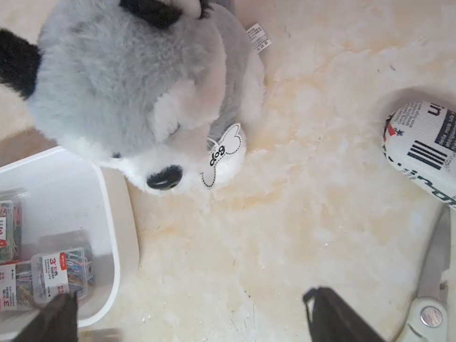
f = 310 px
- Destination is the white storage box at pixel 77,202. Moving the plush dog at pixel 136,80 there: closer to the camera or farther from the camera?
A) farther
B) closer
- A)
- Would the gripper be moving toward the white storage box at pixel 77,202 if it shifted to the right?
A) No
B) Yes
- A)
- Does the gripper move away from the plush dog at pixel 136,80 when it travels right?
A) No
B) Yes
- B)
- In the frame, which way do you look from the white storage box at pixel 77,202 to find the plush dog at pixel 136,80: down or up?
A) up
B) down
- A)
